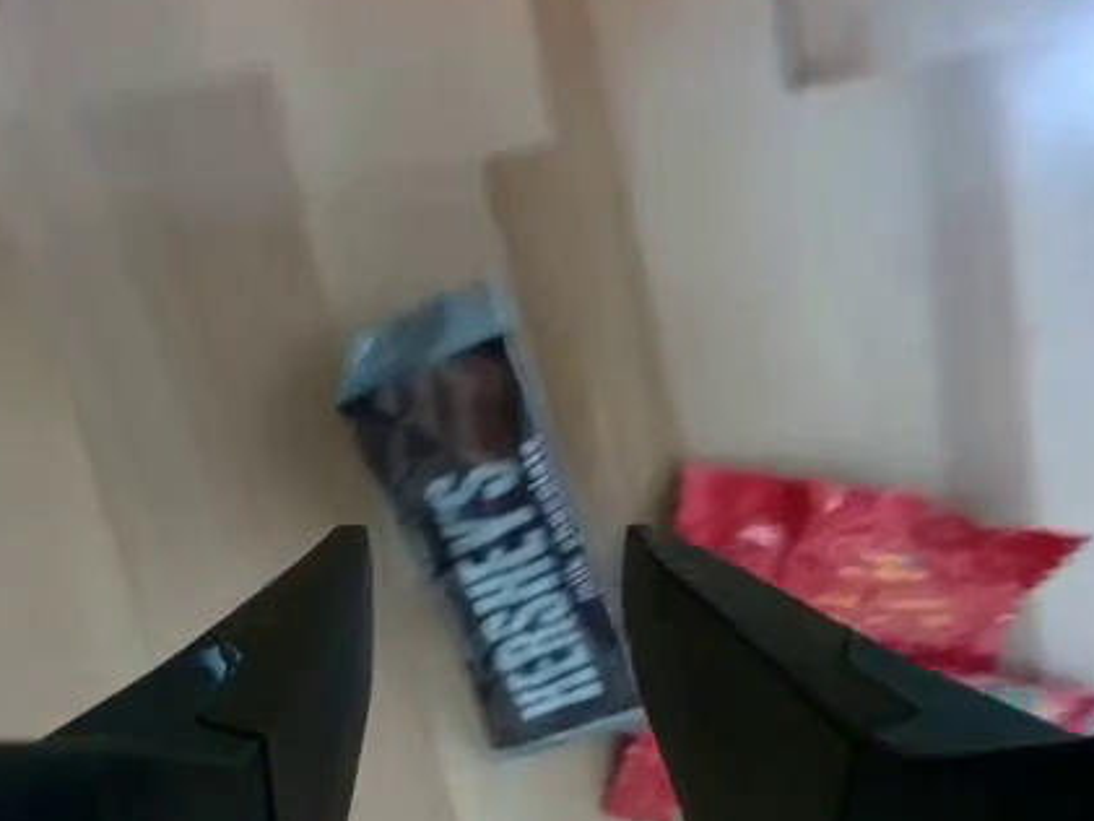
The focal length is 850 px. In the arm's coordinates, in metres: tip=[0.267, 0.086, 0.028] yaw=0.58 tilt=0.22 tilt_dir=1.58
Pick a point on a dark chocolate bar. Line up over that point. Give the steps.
Dark chocolate bar: pixel (489, 554)
Going straight down, the gripper lands at: (492, 517)
Offset right in the picture ≈ 0.000 m
Offset up in the picture ≈ -0.007 m
Picture right, in the arm's axes = (cos(yaw), sin(yaw)) = (cos(0.58), sin(0.58)) = (0.836, 0.548)
Picture up, in the arm's axes = (-sin(yaw), cos(yaw)) = (-0.548, 0.836)
Move = offset right · picture right + offset up · picture up = 0.000 · (0.836, 0.548) + (-0.007) · (-0.548, 0.836) = (0.004, -0.006) m
Goal = tip + move = (0.267, 0.086) + (0.004, -0.006) = (0.271, 0.080) m
Length of the move = √(0.004² + (-0.006)²) = 0.007 m
Lined up before the move (within 0.02 m)? 0.007 < 0.02, so yes
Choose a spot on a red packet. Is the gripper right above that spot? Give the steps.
Red packet: pixel (858, 583)
Going straight down, the gripper lands at: (492, 517)
Offset right in the picture ≈ 0.074 m
Offset up in the picture ≈ -0.020 m
Picture right, in the arm's axes = (cos(yaw), sin(yaw)) = (cos(0.58), sin(0.58)) = (0.836, 0.548)
Picture up, in the arm's axes = (-sin(yaw), cos(yaw)) = (-0.548, 0.836)
Move = offset right · picture right + offset up · picture up = 0.074 · (0.836, 0.548) + (-0.020) · (-0.548, 0.836) = (0.073, 0.024) m
Goal = tip + move = (0.267, 0.086) + (0.073, 0.024) = (0.340, 0.110) m
Length of the move = √(0.073² + 0.024²) = 0.077 m
Lined up (within 0.02 m)? 0.077 ≥ 0.02, so no
